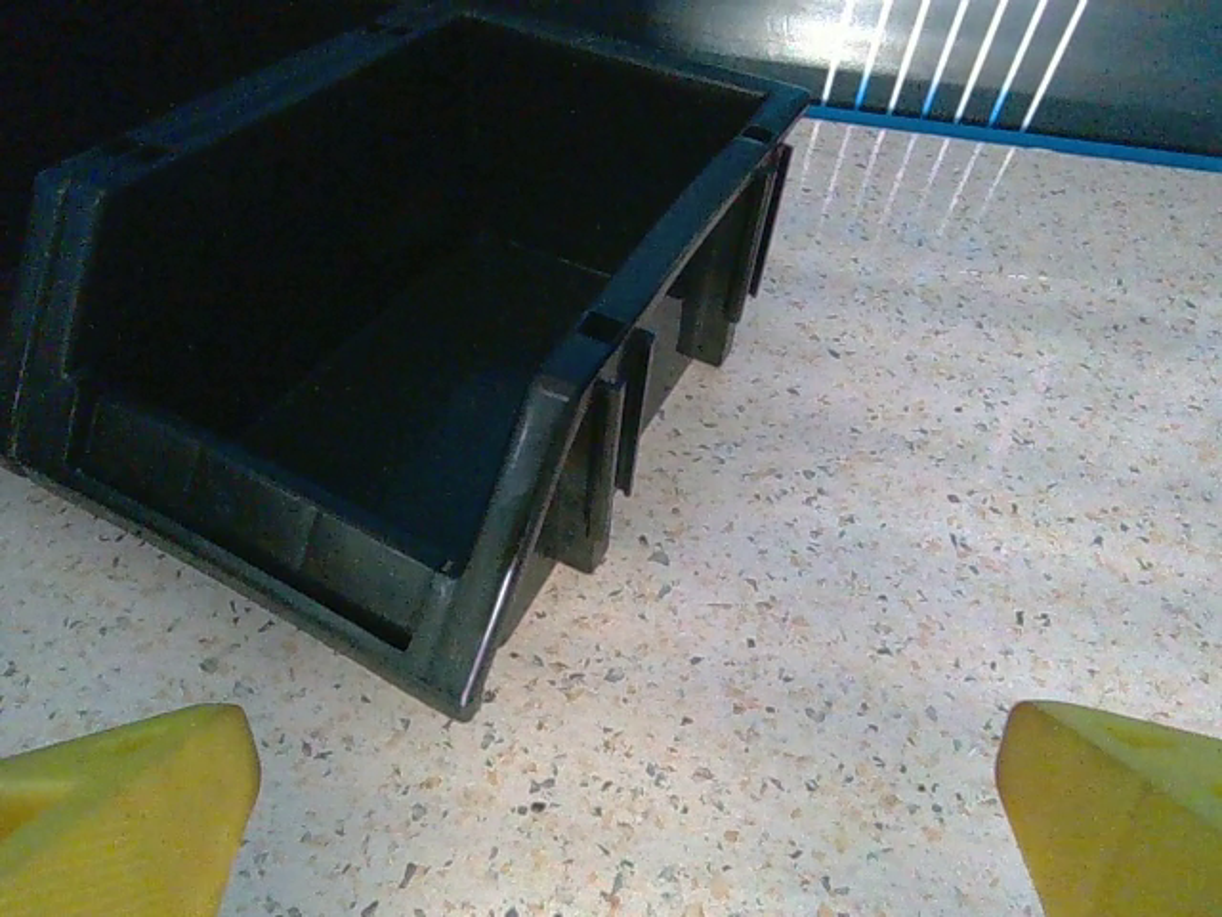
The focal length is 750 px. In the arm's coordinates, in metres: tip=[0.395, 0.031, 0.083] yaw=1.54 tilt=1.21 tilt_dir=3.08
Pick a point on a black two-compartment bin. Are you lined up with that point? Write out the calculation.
Black two-compartment bin: pixel (358, 319)
Where the gripper would land if lowered straight down: (593, 891)
Error right in the image ≈ -0.080 m
Error up in the image ≈ 0.160 m
Image right, in the arm's axes = (cos(yaw), sin(yaw)) = (cos(1.54), sin(1.54)) = (0.031, 1.000)
Image up, in the arm's axes = (-sin(yaw), cos(yaw)) = (-1.000, 0.031)
Move = error right · image right + error up · image up = -0.080 · (0.031, 1.000) + 0.160 · (-1.000, 0.031) = (-0.162, -0.075) m
New position = tip + move = (0.395, 0.031) + (-0.162, -0.075) = (0.233, -0.044) m
Length of the move = √((-0.162)² + (-0.075)²) = 0.179 m
Lined up (within 0.02 m)? 0.179 ≥ 0.02, so no
